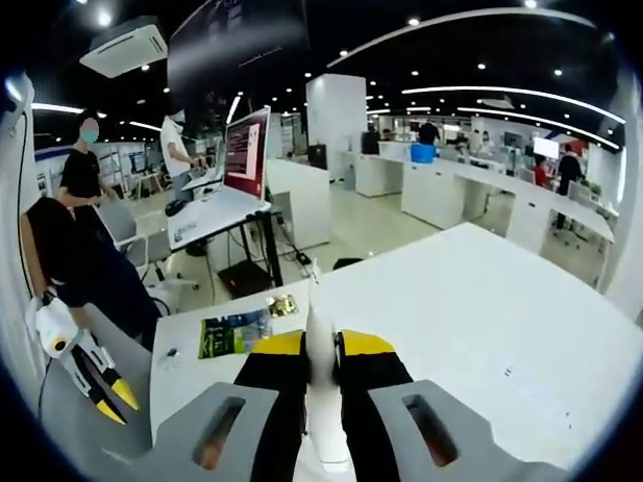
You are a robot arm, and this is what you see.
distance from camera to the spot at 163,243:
1.3 meters
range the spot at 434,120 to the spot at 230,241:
5.5 meters
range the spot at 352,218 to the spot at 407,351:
2.6 meters
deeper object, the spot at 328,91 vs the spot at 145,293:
the spot at 328,91
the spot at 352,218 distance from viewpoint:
2.9 meters
